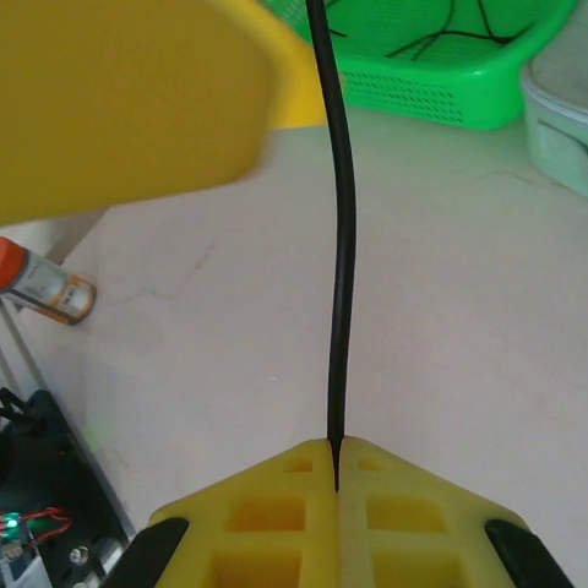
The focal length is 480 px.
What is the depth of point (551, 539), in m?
0.27
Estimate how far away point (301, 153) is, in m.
0.49
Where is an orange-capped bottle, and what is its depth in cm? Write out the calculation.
Position in the image: (32, 282)
Opposite edges: (22, 304), (45, 258)
Size in pixels = sqrt((45 - 22)**2 + (304 - 258)**2) = 51 px
Physical size ~ 5.1 cm
Depth = focal length * physical size / size in pixels = 480 * 5.1 / 51 = 48.0 cm
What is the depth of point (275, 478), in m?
0.07
